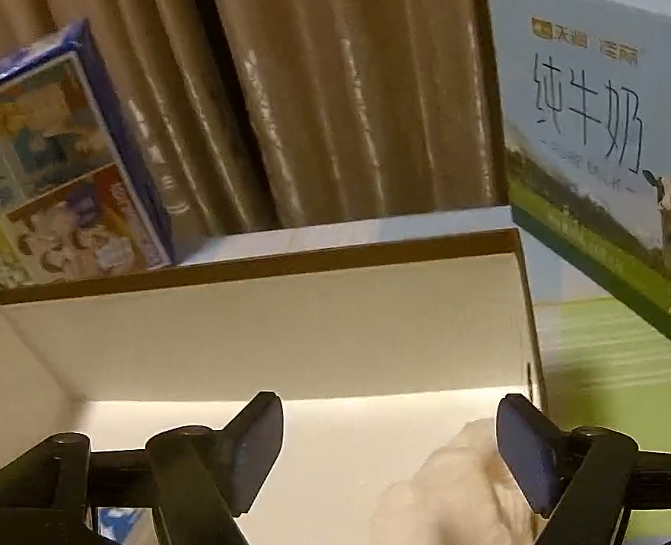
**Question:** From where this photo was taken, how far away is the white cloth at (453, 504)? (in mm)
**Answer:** about 227 millimetres

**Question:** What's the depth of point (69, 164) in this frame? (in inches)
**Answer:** about 16.7 inches

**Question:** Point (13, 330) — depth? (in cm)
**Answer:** about 36.0 centimetres

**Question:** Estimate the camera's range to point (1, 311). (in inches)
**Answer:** about 13.8 inches

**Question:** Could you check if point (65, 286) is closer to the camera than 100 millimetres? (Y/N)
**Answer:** N

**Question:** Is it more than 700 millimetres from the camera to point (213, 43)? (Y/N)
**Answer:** Y

